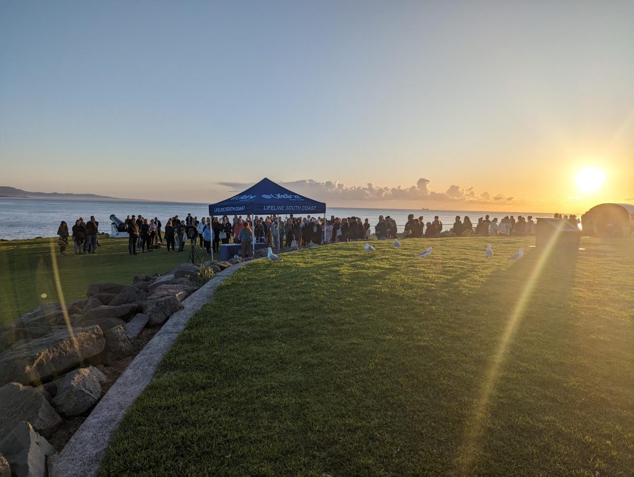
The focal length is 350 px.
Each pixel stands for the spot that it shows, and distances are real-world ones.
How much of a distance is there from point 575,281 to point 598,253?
7.74 metres

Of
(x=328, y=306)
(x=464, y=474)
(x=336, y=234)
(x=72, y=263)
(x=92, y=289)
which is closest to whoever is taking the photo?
(x=464, y=474)

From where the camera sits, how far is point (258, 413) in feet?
11.6

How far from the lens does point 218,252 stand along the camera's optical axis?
820 inches

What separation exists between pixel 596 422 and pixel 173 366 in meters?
4.69

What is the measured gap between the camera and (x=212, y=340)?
5.18m

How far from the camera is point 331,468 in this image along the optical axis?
114 inches

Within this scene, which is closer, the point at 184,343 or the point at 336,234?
the point at 184,343

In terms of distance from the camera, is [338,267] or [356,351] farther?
[338,267]

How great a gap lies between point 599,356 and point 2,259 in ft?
73.3

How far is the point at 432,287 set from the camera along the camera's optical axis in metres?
7.87

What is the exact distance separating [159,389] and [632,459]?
15.0 feet

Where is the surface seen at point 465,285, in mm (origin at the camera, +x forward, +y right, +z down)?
(8195, 3446, 1096)

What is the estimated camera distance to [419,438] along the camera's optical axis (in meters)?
3.23

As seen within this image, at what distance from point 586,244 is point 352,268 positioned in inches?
625

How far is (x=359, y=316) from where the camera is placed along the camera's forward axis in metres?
6.05

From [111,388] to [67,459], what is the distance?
3.69 feet

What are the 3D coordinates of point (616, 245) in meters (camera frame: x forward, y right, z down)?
(18.23, 15.46, 0.37)

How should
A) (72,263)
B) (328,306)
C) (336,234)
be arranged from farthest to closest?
(336,234)
(72,263)
(328,306)

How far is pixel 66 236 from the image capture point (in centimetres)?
1920

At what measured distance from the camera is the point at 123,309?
646cm

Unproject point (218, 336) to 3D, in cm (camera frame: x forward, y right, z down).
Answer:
(534, -148, 149)

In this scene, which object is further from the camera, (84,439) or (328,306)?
(328,306)
